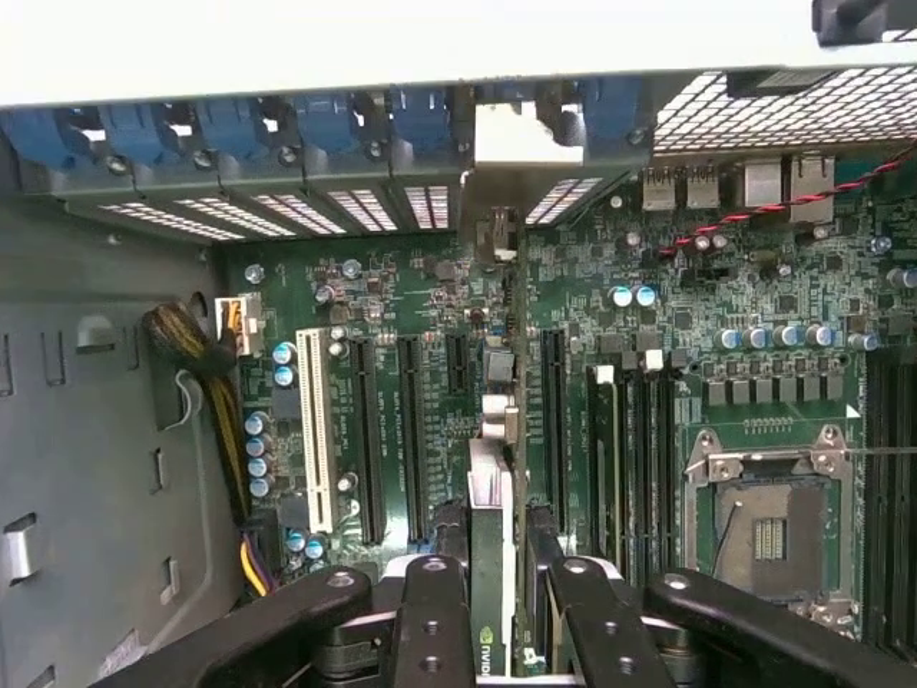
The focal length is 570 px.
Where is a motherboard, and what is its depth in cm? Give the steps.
Position in the image: (692, 376)
Endpoints: (244, 408), (877, 403)
Apparent size = √((877 − 244)² + (408 − 403)²) = 633 px
Actual size ≈ 27.8 cm
Depth = focal length × actual size ÷ apparent size = 570 × 27.8 ÷ 633 = 25.0 cm
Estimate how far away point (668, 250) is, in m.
0.223
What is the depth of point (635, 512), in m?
0.249
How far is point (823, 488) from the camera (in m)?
0.248
